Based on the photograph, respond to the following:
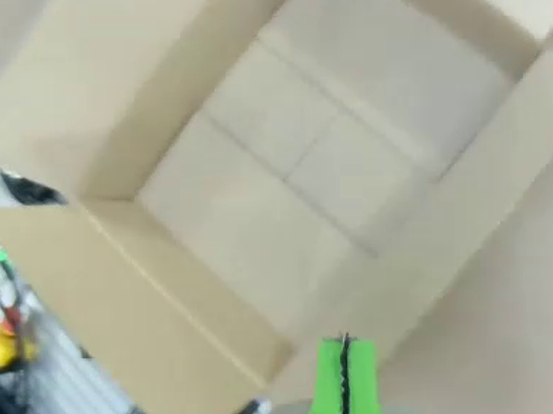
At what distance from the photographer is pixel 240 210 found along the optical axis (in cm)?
53.0

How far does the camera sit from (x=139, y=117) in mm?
478

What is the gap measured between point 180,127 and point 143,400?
317 mm

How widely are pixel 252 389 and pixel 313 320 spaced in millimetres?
117

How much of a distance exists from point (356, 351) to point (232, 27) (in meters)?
0.424

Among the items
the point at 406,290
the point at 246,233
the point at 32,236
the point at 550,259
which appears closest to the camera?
the point at 406,290

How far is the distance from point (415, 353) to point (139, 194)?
33.8 cm

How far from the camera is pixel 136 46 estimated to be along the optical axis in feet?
1.389

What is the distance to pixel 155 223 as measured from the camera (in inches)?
21.80

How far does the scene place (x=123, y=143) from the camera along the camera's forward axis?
1.586 feet

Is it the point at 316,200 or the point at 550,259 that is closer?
the point at 550,259

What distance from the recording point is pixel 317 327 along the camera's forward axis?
49.9 cm

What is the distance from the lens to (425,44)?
1.577 ft

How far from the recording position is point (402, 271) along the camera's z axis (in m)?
0.355

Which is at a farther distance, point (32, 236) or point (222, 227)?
point (222, 227)

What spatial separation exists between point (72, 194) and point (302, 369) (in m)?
0.268

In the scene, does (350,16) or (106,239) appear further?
(350,16)

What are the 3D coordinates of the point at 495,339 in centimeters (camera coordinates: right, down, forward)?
(20.4, 12.3, 44.7)

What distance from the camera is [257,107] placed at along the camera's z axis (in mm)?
530

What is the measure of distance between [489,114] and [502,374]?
0.248 m

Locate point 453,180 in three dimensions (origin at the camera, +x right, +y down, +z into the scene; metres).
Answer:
(0.129, -0.020, 0.366)

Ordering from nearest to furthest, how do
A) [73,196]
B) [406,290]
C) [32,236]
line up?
1. [406,290]
2. [32,236]
3. [73,196]

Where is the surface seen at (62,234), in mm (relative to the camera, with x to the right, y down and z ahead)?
(-181, 22, 415)
